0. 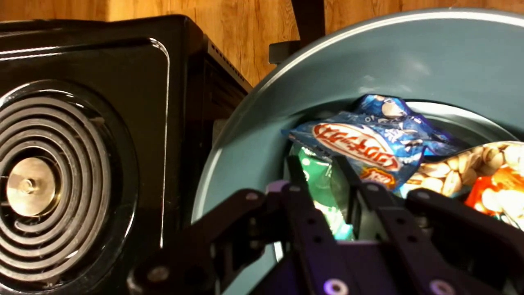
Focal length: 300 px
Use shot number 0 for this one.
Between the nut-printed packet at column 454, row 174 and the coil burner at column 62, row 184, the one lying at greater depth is the coil burner.
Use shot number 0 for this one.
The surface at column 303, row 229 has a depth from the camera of 3.7 inches.
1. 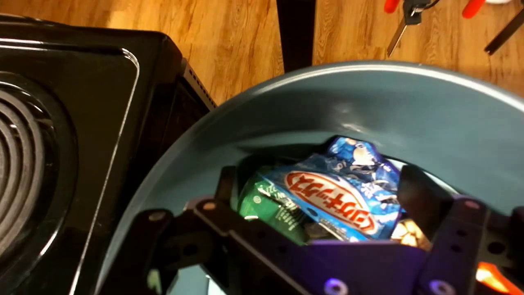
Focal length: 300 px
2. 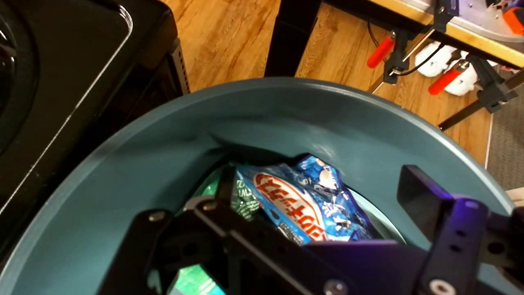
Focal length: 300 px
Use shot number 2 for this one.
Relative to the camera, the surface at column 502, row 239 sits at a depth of 4.4 inches.
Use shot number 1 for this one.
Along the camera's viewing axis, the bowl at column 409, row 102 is 8.0 inches out.
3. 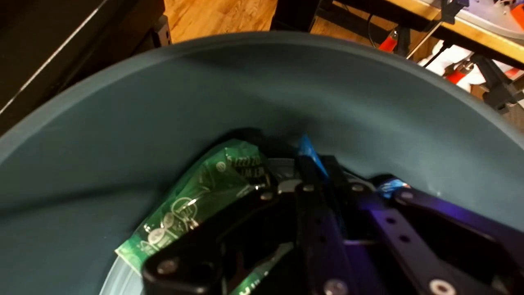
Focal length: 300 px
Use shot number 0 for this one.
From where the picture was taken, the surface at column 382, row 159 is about 8.5 inches away.
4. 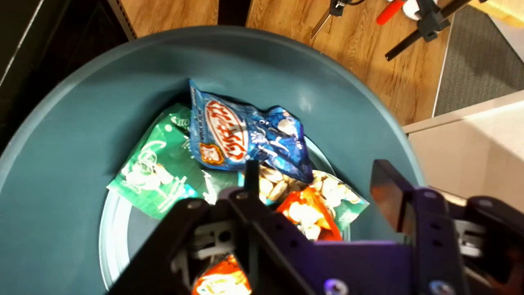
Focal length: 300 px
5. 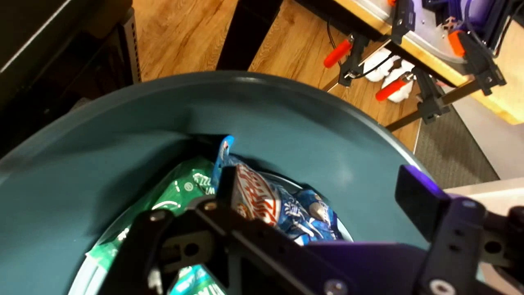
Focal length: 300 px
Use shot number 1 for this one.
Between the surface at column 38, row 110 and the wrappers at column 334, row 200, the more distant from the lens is the surface at column 38, row 110.
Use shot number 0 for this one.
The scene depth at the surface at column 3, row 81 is 13.5 inches.
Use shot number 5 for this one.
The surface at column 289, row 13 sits 60.6 inches from the camera.
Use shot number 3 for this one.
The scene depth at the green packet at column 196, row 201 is 7.0 inches.
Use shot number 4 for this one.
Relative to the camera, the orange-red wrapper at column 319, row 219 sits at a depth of 10.0 inches.
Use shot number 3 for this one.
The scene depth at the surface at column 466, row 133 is 6.8 inches.
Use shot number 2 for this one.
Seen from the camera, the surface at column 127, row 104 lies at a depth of 10.9 inches.
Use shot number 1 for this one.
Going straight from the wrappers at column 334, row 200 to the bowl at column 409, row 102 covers 3.3 inches.
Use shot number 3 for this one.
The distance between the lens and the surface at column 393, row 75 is 6.7 inches.
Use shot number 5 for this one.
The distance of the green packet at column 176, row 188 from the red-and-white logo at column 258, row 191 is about 2.2 inches.
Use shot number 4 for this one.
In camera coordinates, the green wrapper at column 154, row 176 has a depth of 9.5 inches.
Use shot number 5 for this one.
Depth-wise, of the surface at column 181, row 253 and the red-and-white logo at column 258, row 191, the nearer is the surface at column 181, row 253.
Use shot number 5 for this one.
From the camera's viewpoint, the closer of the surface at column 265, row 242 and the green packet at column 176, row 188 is the surface at column 265, row 242.
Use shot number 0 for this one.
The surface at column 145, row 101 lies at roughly 11.7 inches from the camera.
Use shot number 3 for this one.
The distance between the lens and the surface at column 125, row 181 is 6.9 inches.
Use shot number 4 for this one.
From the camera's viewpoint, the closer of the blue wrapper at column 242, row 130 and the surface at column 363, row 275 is the surface at column 363, row 275.
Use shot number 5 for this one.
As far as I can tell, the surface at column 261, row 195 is 7.9 inches from the camera.
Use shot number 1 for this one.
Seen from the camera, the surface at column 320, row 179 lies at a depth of 8.3 inches.
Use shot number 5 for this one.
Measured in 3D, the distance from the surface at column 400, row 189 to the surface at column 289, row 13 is 61.1 inches.
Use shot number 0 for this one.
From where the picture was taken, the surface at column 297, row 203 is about 4.6 inches away.
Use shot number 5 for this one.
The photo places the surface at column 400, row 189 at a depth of 6.3 inches.
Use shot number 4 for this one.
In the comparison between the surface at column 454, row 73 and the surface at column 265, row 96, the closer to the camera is the surface at column 265, row 96.
